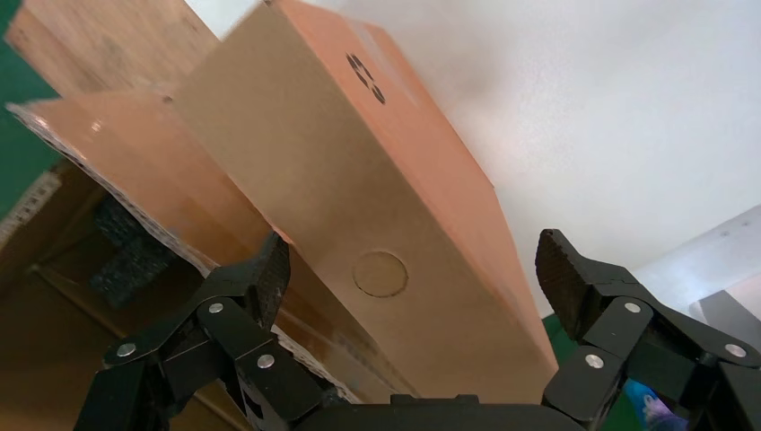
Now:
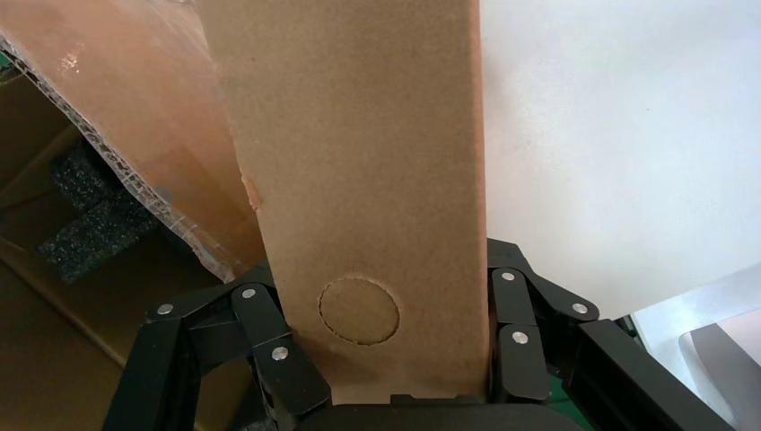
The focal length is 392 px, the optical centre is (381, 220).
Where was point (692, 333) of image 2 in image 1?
[701, 302]
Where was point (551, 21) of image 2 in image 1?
[483, 45]
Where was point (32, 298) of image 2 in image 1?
[89, 323]
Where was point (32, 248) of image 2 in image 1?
[84, 282]
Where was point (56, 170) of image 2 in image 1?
[96, 216]
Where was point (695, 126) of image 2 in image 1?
[627, 116]
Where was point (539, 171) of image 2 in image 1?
[497, 171]
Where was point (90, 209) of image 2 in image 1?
[127, 245]
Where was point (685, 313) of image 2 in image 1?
[690, 283]
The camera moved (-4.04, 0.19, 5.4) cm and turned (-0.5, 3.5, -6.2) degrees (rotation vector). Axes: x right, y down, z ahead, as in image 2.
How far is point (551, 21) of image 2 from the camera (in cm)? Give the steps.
In image 1: (483, 45)
Lens distortion: small
With the camera's turn undone = (483, 45) rotated by (0.5, -3.5, 6.2) degrees = (476, 54)
Parallax in x = 476 - 551 = -75 px
Pixels from centre = 476 - 381 = 95 px
Depth = (focal length · move right - pixels from centre · move ahead) / parallax = (392 · (-4.04) - 95 · 5.4) / (-75) = (-1583.68 - 513) / (-75) = -2096.68 / (-75) = 28.0 cm
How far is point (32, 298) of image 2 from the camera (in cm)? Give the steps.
In image 1: (89, 323)
Lens distortion: small
With the camera's turn undone = (89, 323) rotated by (0.5, -3.5, 6.2) degrees = (41, 289)
Parallax in x = 41 - 32 = 9 px, too small to triangulate
Depth by eye ≈ 35.1 cm
